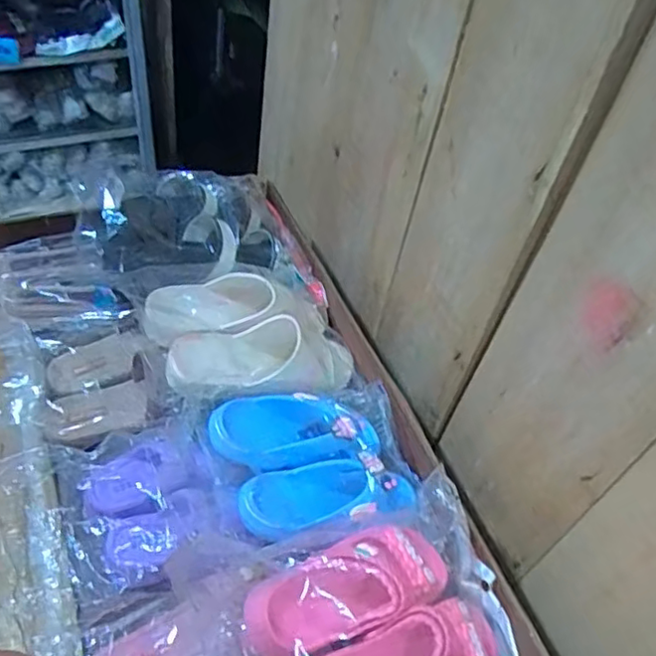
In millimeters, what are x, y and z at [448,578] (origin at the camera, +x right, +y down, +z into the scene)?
(122, 255, 640)

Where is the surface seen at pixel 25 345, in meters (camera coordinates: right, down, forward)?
(-0.392, 0.023, 0.804)

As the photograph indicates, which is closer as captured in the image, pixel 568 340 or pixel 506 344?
pixel 568 340

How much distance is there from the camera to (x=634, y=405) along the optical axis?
0.583 meters

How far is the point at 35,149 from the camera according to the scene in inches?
69.64

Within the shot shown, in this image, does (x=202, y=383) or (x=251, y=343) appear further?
(x=251, y=343)

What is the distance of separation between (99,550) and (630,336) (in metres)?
0.533

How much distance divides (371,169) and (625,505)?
555mm

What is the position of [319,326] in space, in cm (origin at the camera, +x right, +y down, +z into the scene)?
(-1.4, 0.0, 89.0)

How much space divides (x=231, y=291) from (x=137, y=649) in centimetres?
43.6

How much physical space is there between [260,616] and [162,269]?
448 millimetres

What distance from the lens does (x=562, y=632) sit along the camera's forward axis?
71.2 centimetres

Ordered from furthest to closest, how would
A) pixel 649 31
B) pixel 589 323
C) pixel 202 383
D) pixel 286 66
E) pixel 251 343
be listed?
pixel 286 66 > pixel 251 343 > pixel 202 383 > pixel 589 323 > pixel 649 31

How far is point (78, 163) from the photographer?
1.875 metres

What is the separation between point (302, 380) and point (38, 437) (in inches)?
12.29

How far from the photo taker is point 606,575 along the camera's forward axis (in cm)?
63.9

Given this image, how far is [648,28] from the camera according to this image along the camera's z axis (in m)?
0.546

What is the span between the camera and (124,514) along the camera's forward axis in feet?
2.149

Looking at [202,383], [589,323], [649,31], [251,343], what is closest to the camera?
[649,31]

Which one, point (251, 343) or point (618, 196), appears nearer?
point (618, 196)

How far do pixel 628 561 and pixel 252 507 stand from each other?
1.175 ft

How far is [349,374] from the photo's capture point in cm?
83.9

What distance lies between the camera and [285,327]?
0.779m
